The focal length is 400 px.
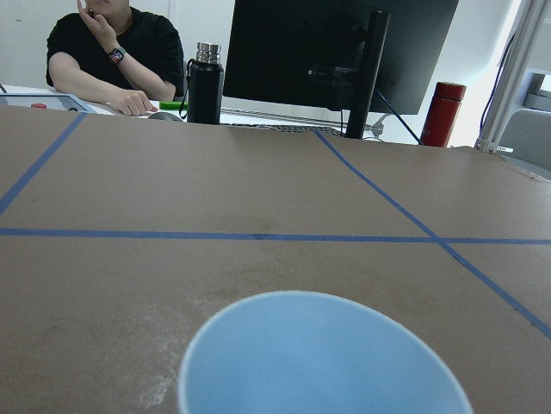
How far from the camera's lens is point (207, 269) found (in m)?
0.300

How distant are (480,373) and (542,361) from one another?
0.179ft

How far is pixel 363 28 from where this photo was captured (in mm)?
828

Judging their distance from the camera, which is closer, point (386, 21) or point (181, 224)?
point (181, 224)

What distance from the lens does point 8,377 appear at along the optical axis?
19.2 cm

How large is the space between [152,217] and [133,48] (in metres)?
1.189

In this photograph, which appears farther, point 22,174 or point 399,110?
point 399,110

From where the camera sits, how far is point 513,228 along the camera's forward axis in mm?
476

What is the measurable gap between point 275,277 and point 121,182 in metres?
0.215

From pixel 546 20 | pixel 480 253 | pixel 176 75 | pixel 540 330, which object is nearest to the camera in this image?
pixel 540 330

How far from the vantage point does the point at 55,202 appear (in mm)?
360

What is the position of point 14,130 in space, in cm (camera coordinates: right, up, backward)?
(-34.2, 9.8, -51.7)

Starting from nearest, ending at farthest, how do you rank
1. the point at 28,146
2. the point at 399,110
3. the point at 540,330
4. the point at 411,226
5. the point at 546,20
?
1. the point at 540,330
2. the point at 411,226
3. the point at 28,146
4. the point at 546,20
5. the point at 399,110

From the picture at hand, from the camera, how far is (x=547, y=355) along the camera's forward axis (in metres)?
0.269

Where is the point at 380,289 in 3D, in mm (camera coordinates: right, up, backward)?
(83, -66, -312)

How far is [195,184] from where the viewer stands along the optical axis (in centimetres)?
44.5

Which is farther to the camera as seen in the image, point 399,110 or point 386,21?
point 399,110

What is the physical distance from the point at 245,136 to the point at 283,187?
8.15 inches

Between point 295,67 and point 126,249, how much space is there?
61.7 centimetres

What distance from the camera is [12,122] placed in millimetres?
541

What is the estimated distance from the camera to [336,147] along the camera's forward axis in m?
0.677

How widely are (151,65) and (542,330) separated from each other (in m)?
1.377

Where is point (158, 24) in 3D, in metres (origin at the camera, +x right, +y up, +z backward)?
(-0.410, 0.634, -1.391)
